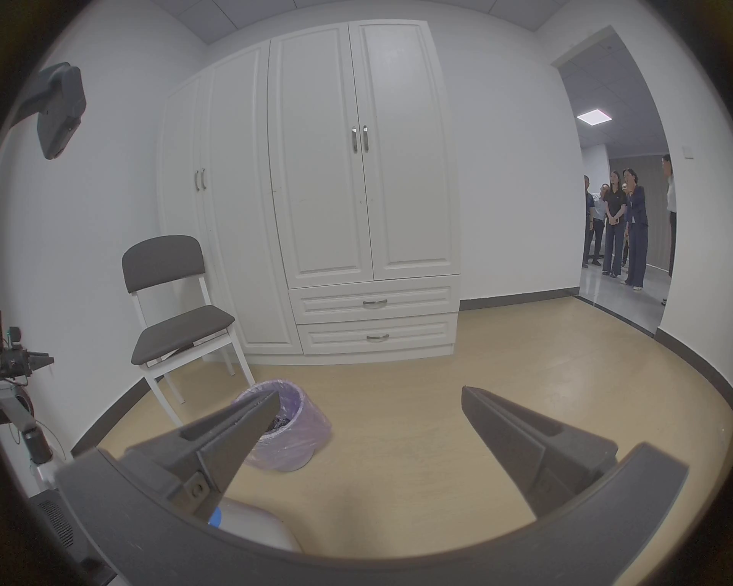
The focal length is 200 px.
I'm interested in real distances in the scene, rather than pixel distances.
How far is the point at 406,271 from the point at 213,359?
51.93 inches

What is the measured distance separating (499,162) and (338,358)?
1.729 m

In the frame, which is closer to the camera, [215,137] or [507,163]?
[215,137]

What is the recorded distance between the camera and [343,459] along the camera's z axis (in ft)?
1.721

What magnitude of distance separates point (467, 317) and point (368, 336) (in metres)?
0.857

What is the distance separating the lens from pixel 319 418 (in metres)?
0.505

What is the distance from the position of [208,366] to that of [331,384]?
864 millimetres

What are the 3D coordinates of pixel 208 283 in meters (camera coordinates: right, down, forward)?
(-0.848, -0.055, 0.885)

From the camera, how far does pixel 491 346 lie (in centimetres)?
101.1

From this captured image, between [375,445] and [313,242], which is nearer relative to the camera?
[375,445]

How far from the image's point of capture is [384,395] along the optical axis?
79.3 cm

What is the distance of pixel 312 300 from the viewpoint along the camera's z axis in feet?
2.950

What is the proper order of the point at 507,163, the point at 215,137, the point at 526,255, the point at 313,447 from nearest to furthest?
1. the point at 313,447
2. the point at 215,137
3. the point at 507,163
4. the point at 526,255

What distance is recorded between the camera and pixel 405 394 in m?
0.782

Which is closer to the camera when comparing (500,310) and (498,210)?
(498,210)

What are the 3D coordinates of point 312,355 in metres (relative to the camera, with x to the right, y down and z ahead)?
(-0.286, 0.328, 1.006)

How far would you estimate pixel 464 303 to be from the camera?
1.478 meters

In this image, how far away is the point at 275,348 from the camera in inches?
39.33

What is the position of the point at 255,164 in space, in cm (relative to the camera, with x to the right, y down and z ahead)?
(-48.7, -56.8, 70.8)

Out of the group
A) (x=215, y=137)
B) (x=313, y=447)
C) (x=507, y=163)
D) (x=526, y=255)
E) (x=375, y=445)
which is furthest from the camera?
(x=526, y=255)

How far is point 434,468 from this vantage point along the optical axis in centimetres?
46.1

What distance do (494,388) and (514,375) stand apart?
0.488 feet

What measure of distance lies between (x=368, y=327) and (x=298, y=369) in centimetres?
45.9
